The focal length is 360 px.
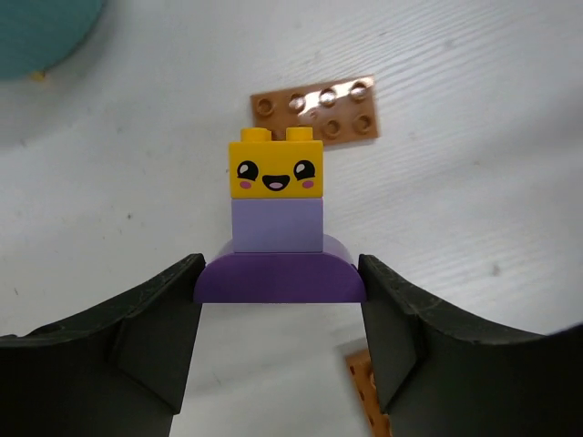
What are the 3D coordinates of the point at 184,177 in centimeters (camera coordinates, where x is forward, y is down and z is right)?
(20.0, -2.6, -6.1)

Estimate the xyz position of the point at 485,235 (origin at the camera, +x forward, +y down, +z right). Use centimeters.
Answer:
(19.4, 0.6, 10.5)

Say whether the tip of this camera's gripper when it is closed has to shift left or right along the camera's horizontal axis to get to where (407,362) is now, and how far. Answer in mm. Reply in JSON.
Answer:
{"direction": "right", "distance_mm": 33}

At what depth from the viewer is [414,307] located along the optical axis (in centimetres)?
8.8

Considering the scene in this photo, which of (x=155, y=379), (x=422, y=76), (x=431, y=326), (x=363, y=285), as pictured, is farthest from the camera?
(x=422, y=76)

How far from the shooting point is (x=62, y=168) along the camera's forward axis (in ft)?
0.664

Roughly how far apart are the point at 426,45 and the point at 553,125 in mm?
79

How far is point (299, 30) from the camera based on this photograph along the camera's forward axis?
18.9 centimetres

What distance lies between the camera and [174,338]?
109 millimetres

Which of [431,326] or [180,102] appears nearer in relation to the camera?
[431,326]

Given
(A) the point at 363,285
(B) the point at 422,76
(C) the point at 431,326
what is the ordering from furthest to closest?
1. (B) the point at 422,76
2. (A) the point at 363,285
3. (C) the point at 431,326

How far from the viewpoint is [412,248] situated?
0.197m

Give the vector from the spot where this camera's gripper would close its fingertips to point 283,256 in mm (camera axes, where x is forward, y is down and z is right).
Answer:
(-25, -5, 2)

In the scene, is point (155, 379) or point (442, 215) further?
point (442, 215)

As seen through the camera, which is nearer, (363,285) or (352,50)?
(363,285)

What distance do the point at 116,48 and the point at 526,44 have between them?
0.720ft

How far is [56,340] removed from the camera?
2.46 inches

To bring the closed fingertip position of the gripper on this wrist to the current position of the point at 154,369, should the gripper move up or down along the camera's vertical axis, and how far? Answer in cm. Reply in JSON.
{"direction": "down", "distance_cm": 2.3}

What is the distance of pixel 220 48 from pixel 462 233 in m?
0.166

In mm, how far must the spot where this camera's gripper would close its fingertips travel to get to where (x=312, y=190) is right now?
42

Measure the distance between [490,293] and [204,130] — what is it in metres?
0.183

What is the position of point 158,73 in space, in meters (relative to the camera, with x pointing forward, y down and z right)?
(0.195, -0.083, -0.075)

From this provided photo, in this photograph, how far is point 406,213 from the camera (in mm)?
195

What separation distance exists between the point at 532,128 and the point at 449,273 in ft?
0.291

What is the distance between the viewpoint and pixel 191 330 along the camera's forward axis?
0.128 meters

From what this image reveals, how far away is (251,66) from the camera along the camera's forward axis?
19.2cm

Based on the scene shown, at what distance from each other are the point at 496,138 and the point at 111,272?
228 mm
